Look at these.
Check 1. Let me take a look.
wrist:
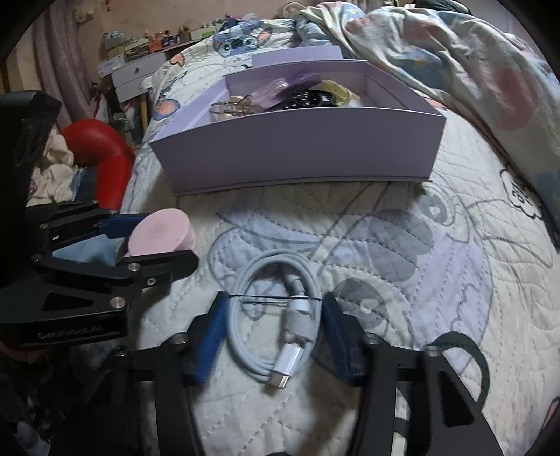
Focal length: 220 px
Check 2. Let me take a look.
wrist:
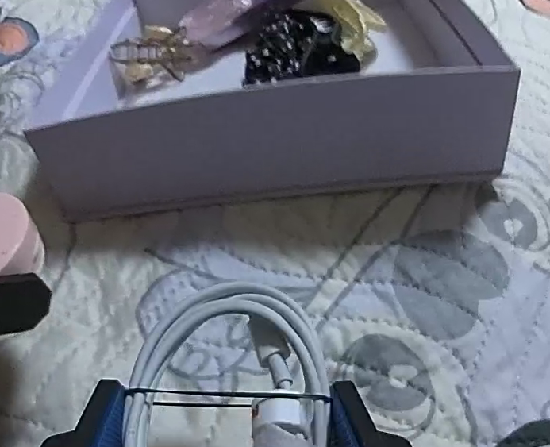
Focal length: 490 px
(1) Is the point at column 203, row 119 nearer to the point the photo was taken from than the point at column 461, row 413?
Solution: no
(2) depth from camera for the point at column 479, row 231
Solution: 21.2 centimetres
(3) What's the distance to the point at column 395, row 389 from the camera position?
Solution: 16.8 centimetres
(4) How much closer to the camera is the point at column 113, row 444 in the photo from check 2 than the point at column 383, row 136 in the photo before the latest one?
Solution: 2.3 centimetres
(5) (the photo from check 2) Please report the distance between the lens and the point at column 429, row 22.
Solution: 30.0 centimetres
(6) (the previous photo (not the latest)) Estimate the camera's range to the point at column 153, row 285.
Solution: 10.7 centimetres
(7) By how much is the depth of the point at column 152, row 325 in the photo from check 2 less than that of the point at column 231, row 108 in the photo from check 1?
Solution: 4.2 centimetres
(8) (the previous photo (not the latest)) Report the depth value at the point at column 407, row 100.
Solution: 14.3 centimetres
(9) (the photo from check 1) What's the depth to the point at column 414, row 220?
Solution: 13.4 centimetres
